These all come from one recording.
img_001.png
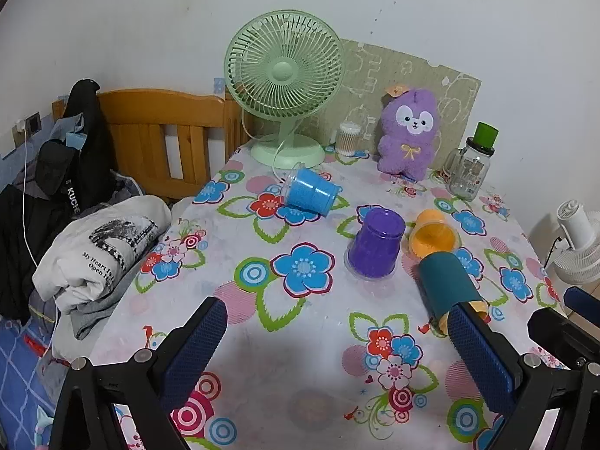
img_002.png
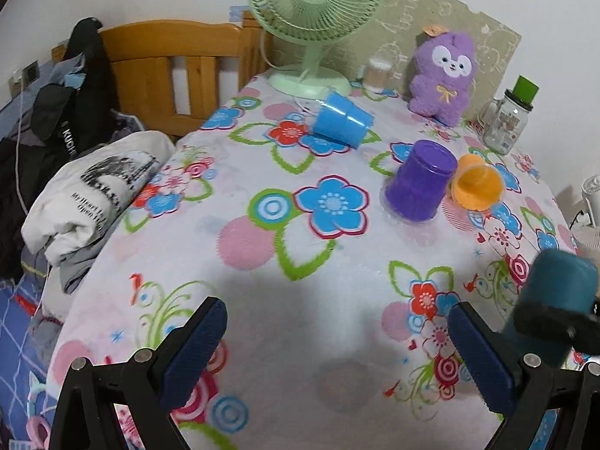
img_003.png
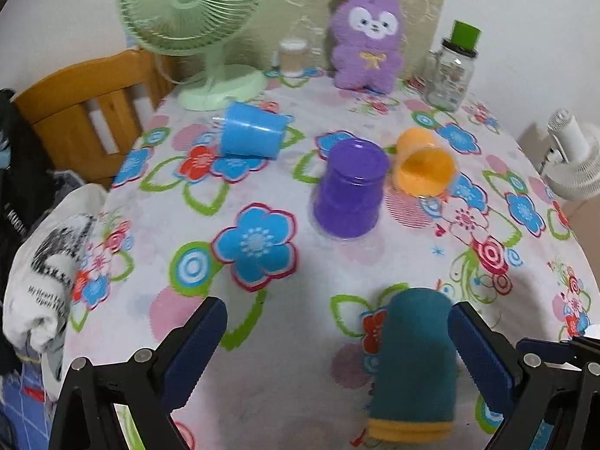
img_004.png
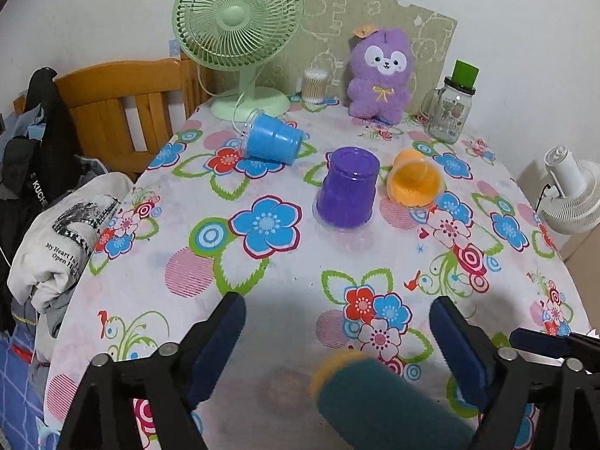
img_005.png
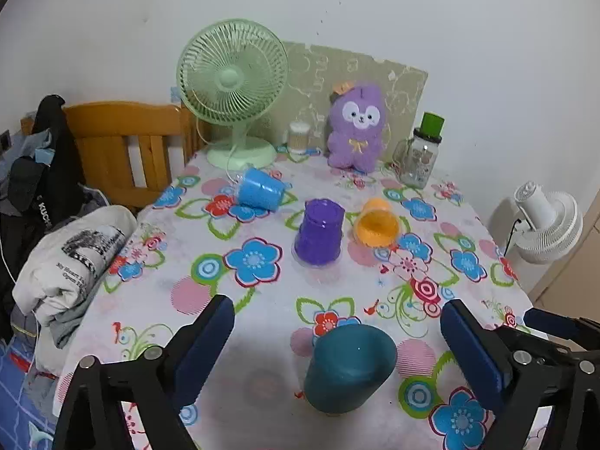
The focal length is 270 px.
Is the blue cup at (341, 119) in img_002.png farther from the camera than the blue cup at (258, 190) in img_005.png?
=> no
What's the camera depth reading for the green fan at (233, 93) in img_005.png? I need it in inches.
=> around 16.7 in
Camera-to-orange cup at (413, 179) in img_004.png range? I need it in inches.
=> around 14.5 in
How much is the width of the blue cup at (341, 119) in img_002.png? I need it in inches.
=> around 2.8 in
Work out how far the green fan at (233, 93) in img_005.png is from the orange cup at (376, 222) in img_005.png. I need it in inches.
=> around 13.9 in
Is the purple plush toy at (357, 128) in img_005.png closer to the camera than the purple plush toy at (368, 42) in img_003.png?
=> no
